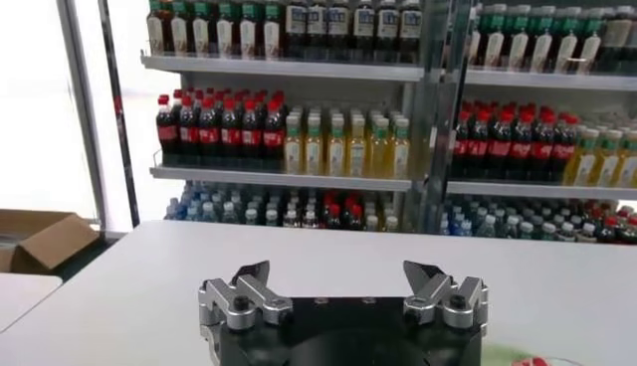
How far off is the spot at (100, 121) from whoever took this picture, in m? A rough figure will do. 1.73 m
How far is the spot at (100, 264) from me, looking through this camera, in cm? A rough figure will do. 47 cm
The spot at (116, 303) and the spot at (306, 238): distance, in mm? 284 mm
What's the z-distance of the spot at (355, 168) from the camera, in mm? 1105 mm
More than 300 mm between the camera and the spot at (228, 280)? yes
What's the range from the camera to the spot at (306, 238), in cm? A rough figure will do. 56 cm
